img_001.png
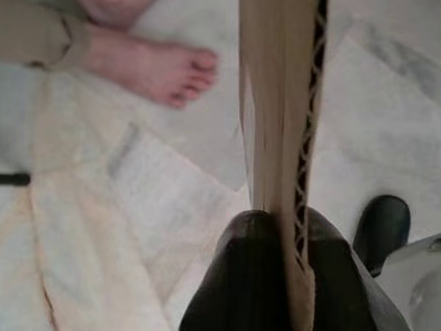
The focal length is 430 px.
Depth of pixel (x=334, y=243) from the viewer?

7.2 cm

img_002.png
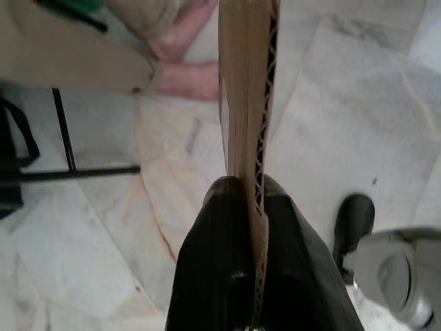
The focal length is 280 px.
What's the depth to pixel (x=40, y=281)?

85.3 cm

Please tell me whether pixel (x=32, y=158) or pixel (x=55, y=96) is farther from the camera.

pixel (x=32, y=158)

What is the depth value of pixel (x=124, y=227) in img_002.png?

76.4 cm

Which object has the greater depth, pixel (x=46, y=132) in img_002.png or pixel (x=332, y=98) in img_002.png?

pixel (x=46, y=132) in img_002.png

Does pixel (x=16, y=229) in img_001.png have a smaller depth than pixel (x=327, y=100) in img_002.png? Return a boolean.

false

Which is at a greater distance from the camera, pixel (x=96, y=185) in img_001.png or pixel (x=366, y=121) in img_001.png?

pixel (x=96, y=185) in img_001.png

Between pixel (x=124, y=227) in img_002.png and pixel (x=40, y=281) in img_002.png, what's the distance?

35.9 cm

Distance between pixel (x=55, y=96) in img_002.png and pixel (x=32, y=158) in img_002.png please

35.1 cm

